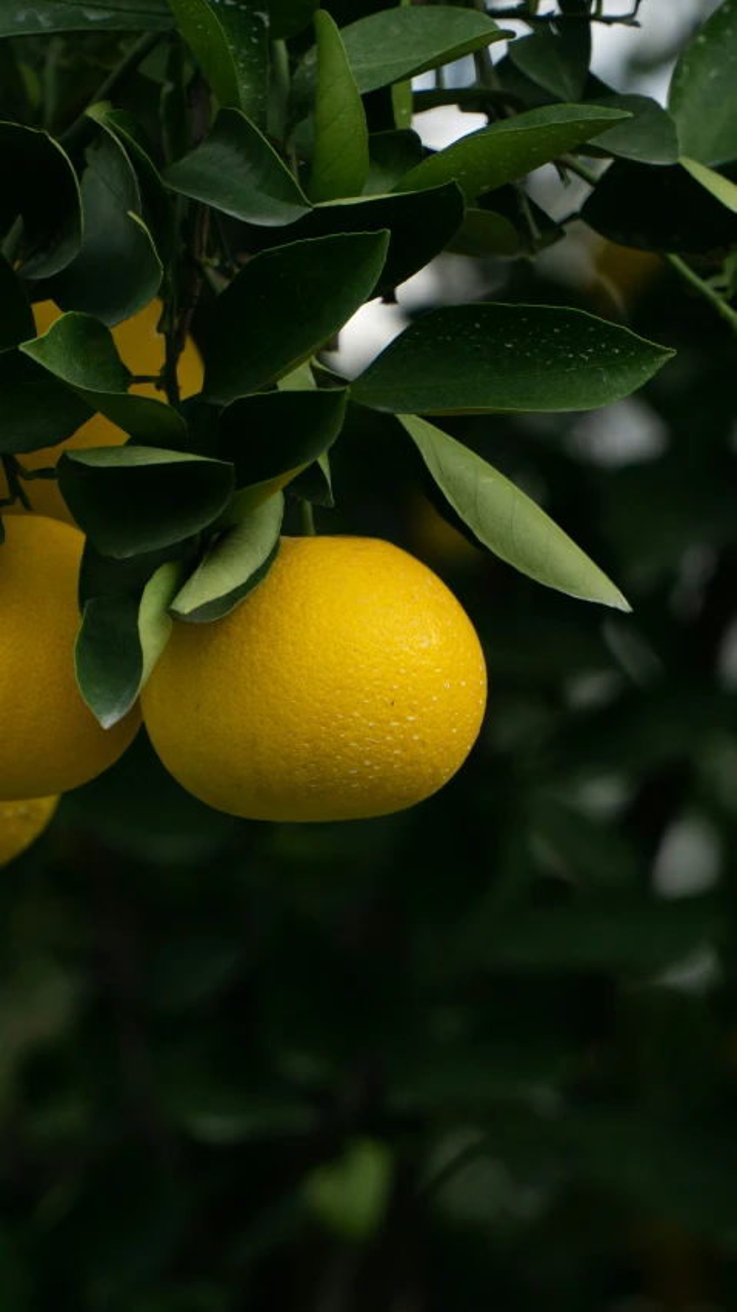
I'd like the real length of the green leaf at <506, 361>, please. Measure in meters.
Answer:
0.083
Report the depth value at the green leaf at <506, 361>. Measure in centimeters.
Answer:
56.6
